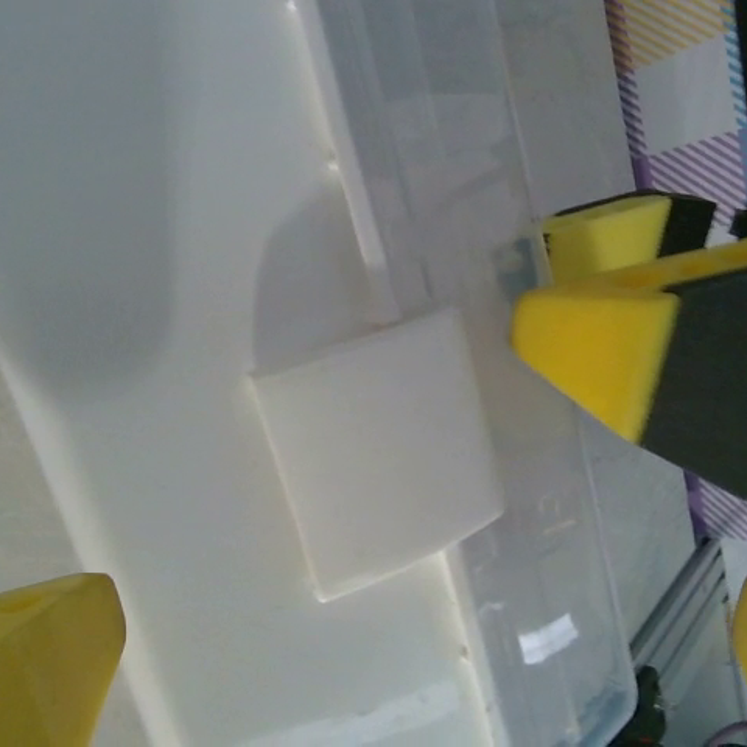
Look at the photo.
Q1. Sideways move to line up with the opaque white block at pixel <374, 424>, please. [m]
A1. left by 0.011 m

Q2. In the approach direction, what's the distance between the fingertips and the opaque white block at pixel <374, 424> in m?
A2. roughly 0.042 m

